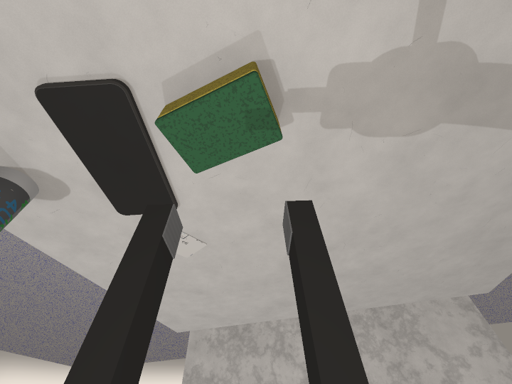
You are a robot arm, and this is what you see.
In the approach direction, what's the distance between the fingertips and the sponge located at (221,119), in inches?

Around 3.9in forward.

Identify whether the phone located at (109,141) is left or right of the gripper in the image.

Should be left.

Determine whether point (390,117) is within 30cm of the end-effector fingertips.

yes

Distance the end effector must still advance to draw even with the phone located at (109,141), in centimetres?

Roughly 12.3cm ahead of the tips.

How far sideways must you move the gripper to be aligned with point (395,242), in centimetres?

That's 24.5cm to the right.

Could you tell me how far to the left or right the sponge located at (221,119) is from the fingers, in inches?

It comes to 0.5in to the left.

